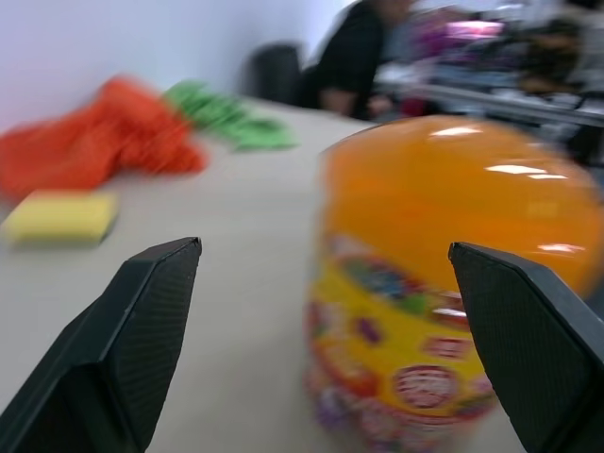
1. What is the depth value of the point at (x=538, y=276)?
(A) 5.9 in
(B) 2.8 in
B
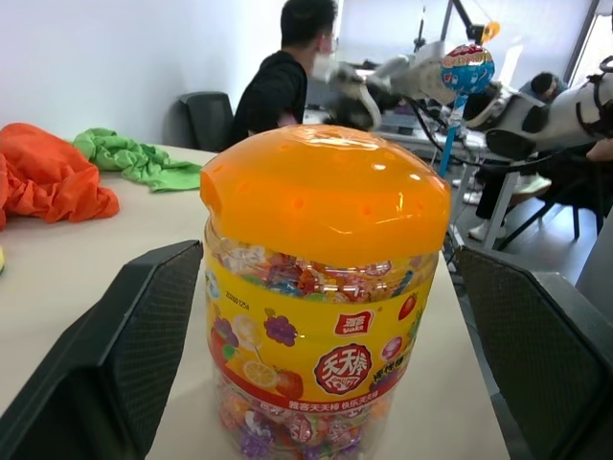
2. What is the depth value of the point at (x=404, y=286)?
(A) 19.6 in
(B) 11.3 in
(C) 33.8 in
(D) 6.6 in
D
